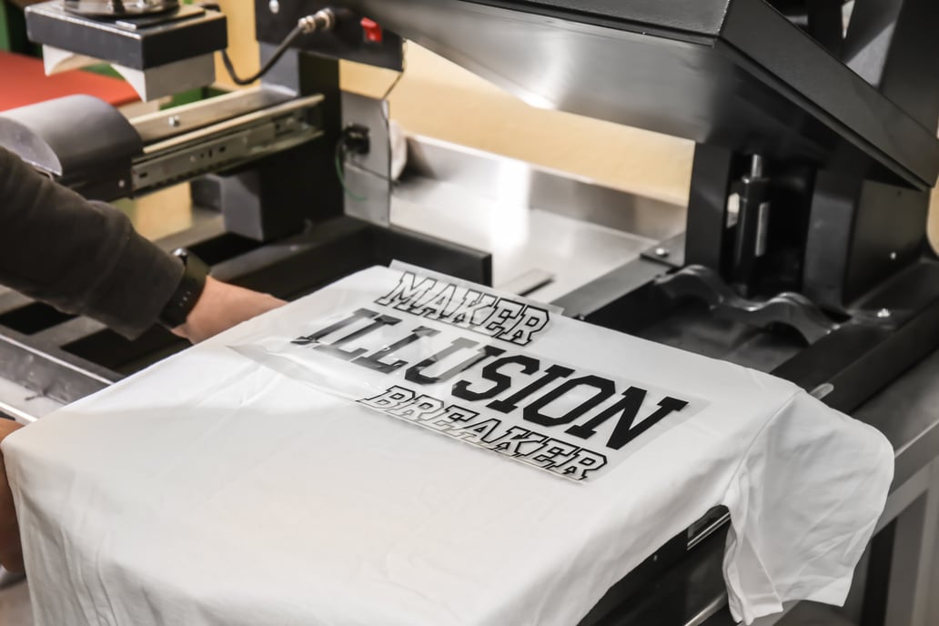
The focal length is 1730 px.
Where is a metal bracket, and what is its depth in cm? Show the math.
Position in the image: (747, 308)
Edges: (655, 280), (838, 328)
Span in pixels = √((838 - 655)² + (328 - 280)²) = 189 px
Real span ≈ 17.8 cm
Distance = focal length × real span / span in pixels = 1730 × 17.8 / 189 = 162.9 cm
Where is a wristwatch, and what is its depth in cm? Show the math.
Position in the image: (185, 290)
Edges: (172, 328), (196, 257)
Span in pixels = √((196 - 172)² + (328 - 257)²) = 75 px
Real span ≈ 6.8 cm
Distance = focal length × real span / span in pixels = 1730 × 6.8 / 75 = 156.9 cm
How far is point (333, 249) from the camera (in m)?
1.89
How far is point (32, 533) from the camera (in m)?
1.26
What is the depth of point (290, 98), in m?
1.88
